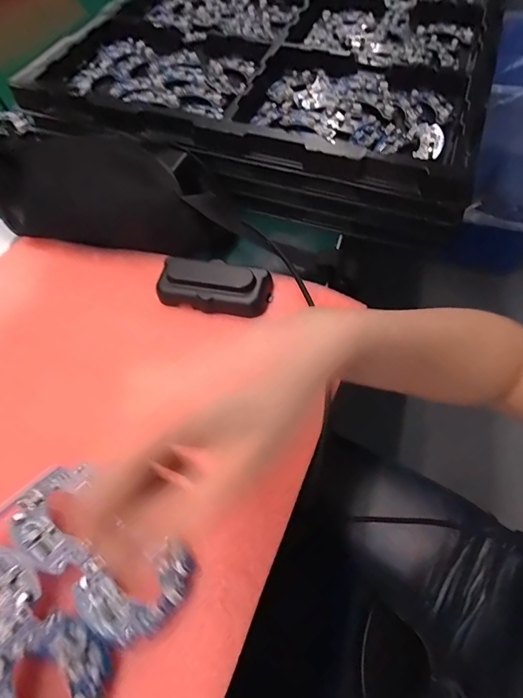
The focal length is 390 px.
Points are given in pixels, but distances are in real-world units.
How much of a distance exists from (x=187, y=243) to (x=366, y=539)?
401 mm

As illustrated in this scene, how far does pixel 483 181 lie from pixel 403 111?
81.1cm

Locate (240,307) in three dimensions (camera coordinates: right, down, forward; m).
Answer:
(-0.017, -0.038, 0.370)

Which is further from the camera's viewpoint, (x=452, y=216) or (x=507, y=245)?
(x=507, y=245)

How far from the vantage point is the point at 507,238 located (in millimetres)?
1074

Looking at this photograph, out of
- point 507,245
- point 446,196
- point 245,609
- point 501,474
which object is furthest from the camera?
point 507,245

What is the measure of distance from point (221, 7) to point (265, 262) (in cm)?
41.5

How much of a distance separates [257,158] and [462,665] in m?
0.550

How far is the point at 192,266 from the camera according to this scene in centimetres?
38.3

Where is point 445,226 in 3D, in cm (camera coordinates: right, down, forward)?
(18.7, -12.3, 37.5)

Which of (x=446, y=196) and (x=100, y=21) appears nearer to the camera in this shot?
(x=446, y=196)

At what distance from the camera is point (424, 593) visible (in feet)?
1.384

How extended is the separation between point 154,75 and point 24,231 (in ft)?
0.794

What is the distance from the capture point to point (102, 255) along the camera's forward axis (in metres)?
0.432

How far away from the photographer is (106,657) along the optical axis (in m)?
0.243

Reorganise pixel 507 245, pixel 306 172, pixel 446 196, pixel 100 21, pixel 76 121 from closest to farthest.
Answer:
pixel 446 196 < pixel 306 172 < pixel 76 121 < pixel 100 21 < pixel 507 245

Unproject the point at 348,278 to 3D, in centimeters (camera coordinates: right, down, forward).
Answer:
(9.1, -7.1, 38.5)

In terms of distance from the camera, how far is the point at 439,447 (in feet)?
2.791

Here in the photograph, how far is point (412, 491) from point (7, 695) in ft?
1.355

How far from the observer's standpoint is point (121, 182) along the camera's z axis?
1.294ft

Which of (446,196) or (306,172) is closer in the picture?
(446,196)

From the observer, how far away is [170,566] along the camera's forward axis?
26.5cm

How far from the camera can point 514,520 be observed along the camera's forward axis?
0.772m
